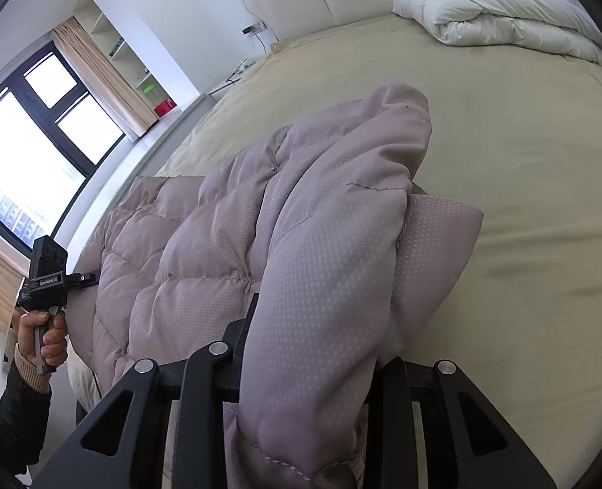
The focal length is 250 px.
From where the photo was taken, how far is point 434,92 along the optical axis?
0.330 metres

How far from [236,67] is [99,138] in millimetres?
1511

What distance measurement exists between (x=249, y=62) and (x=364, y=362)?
2.039 metres

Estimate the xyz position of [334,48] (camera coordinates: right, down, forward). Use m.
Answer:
(0.133, -0.754, 0.733)

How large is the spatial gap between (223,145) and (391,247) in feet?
1.822

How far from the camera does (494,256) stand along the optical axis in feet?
0.545

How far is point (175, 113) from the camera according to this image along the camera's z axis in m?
1.604

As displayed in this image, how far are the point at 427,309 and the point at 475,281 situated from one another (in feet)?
0.466

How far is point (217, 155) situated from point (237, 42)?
1.648 m

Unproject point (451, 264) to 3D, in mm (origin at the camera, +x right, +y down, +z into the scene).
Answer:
(49, 7, 71)

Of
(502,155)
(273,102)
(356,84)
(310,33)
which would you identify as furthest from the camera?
(310,33)

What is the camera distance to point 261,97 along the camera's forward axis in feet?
2.122

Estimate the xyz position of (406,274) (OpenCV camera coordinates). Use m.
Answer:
(0.032, 0.009, 0.071)

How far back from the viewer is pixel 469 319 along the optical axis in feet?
0.508

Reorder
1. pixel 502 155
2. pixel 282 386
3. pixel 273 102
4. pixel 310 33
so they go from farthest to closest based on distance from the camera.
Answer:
pixel 310 33 → pixel 273 102 → pixel 502 155 → pixel 282 386

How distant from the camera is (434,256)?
0.231ft

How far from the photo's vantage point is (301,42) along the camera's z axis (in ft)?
3.418

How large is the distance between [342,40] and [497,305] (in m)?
1.112

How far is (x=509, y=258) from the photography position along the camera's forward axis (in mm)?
156

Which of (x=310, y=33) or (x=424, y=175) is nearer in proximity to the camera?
(x=424, y=175)

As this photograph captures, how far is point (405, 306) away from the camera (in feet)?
0.231

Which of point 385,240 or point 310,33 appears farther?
point 310,33

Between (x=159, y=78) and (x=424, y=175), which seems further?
(x=159, y=78)
